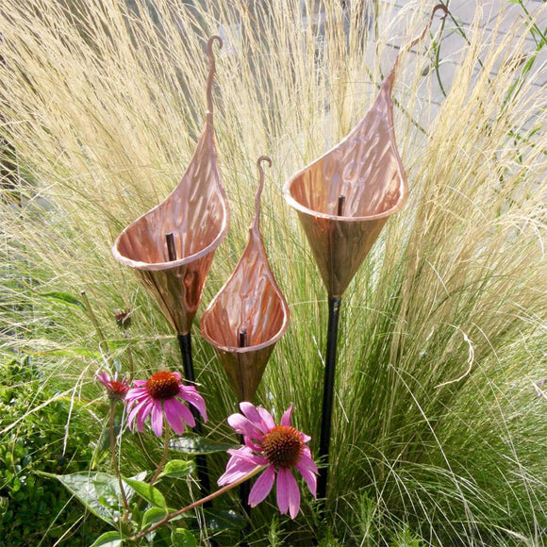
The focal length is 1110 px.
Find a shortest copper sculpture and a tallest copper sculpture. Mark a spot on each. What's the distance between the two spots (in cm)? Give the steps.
Shortest copper sculpture: pixel (248, 312), depth: about 107.1 cm
Tallest copper sculpture: pixel (348, 216), depth: about 110.5 cm
Difference across the image: about 13.7 cm
Depth difference = 110.5 - 107.1 = 3.4 cm
Straight-line distance = sqrt(difference across the image^2 + depth difference^2) = sqrt(13.7^2 + 3.4^2) = 14.1 cm
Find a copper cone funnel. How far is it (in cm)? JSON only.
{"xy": [186, 231], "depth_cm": 107.9}
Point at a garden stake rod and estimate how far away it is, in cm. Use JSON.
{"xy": [191, 381], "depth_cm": 105.1}
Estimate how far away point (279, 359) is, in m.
1.222
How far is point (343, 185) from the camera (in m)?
1.113
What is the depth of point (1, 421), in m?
1.168
